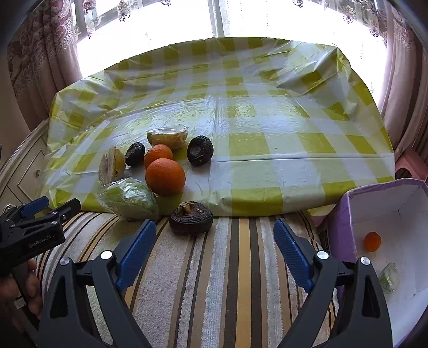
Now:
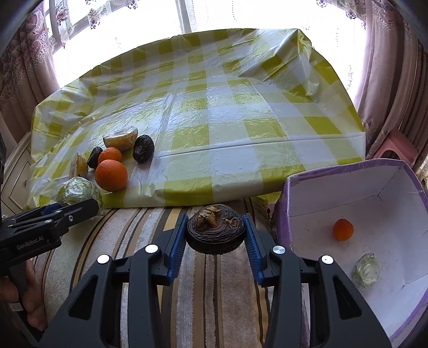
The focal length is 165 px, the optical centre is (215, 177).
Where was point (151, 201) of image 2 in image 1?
[217, 210]
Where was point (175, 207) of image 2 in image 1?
[242, 217]
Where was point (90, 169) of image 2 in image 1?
[127, 167]
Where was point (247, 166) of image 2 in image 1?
[310, 179]
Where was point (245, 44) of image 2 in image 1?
[281, 55]
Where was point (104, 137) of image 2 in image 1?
[150, 132]
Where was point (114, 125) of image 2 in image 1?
[150, 121]
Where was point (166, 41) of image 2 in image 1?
[200, 43]
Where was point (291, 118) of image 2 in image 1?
[336, 136]
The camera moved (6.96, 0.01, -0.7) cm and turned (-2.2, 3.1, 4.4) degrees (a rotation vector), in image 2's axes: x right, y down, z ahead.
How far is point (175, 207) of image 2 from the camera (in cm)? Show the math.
Match in image 1: (242, 217)
Lens distortion: small
Corrected for the turn = (242, 217) rotated by (2.2, -3.1, -4.4) degrees = (235, 208)
Disparity in x = 235 - 175 = 60 px
Pixels from centre = 235 - 215 = 20 px
Depth = (focal length * move right - pixels from centre * move ahead) / disparity = (165 * 6.96 - 20 * (-0.7)) / 60 = (1148.4 - (-14)) / 60 = 1162.4 / 60 = 19.4 cm
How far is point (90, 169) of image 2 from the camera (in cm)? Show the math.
Match in image 1: (127, 167)
Lens distortion: too large to triangulate
Depth by eye ~ 23.7 cm
